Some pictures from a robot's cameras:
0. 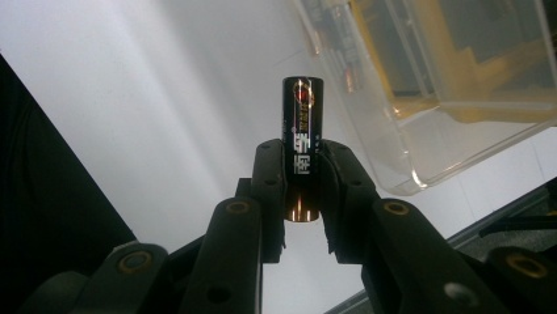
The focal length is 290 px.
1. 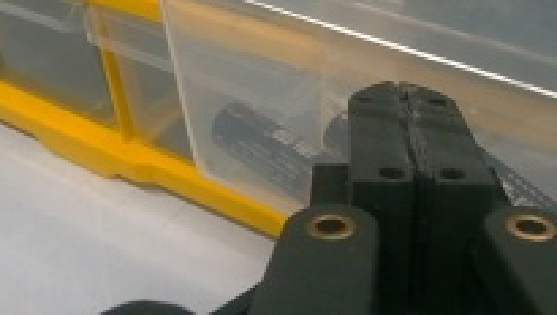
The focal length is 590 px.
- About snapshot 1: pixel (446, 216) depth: 3.2 inches
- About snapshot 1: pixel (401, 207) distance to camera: 3.3 inches
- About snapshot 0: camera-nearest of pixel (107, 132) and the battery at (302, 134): The battery at (302, 134)
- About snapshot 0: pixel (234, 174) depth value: 11.8 inches
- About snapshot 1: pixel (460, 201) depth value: 3.2 inches
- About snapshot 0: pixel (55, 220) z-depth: 13.4 inches
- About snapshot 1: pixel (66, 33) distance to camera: 11.8 inches
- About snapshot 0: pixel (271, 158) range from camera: 3.8 inches
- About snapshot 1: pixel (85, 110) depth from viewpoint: 13.3 inches
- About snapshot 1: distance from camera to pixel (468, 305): 3.2 inches
